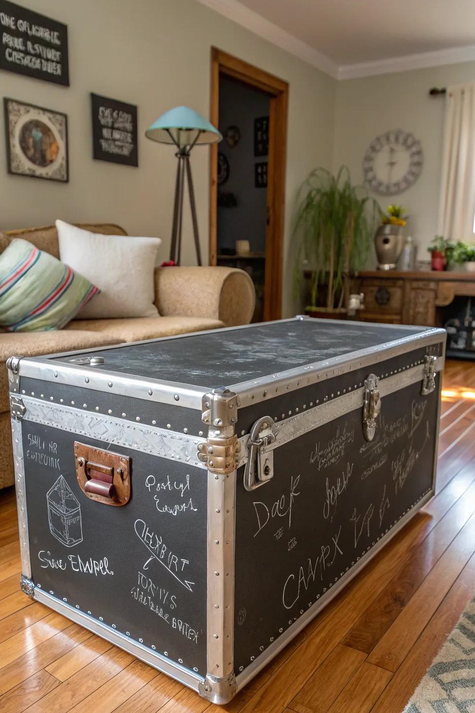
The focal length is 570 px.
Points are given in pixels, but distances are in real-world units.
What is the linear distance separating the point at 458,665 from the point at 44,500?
88 cm

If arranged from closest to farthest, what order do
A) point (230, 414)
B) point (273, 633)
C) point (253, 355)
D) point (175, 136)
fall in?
point (230, 414), point (273, 633), point (253, 355), point (175, 136)

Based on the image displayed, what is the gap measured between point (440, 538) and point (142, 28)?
311 cm

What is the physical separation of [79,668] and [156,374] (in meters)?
0.56

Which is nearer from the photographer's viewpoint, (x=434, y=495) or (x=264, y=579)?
(x=264, y=579)

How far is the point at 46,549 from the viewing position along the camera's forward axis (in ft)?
4.01

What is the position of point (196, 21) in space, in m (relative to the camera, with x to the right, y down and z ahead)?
(-0.26, -2.13, 3.66)

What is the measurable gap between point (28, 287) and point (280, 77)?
128 inches

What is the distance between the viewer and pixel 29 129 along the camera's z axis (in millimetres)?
2726

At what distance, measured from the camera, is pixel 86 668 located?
1.06m

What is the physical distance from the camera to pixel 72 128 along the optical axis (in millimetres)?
2958

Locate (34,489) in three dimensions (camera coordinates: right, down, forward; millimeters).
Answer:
(-435, 285, 1221)

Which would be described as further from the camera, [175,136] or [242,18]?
[242,18]

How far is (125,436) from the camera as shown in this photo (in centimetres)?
102

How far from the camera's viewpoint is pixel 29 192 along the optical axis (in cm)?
278

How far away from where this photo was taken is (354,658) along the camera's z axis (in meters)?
1.11

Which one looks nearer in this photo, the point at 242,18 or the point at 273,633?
the point at 273,633

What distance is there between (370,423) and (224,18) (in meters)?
3.55

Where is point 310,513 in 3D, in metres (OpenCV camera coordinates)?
(0.15, 0.32, 1.17)

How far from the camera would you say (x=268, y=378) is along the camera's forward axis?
1.02 m

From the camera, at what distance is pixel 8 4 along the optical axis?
2535 millimetres

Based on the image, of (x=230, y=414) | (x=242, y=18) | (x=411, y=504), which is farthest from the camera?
(x=242, y=18)

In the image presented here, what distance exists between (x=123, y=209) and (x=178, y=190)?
1.11ft
